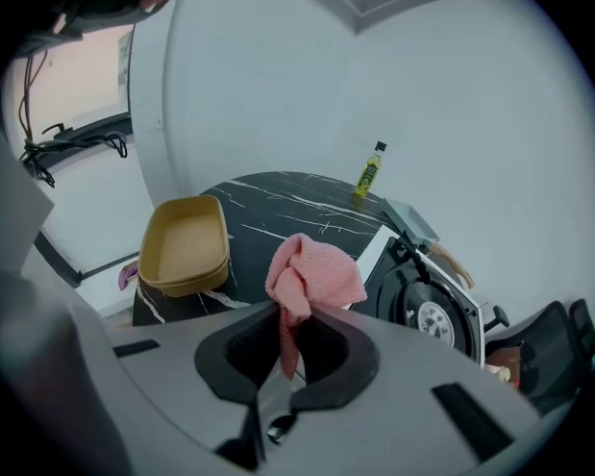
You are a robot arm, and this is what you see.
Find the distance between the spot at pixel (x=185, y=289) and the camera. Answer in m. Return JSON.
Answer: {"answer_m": 0.145}
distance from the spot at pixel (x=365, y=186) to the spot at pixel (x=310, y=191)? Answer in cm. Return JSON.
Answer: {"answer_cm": 22.4}
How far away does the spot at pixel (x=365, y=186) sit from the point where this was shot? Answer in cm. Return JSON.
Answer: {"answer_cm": 49.5}
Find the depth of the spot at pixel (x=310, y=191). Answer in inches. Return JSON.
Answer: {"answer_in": 17.5}
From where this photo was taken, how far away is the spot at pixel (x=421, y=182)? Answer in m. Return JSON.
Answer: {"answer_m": 0.578}
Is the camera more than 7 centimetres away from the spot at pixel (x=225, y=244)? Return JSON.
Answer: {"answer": true}
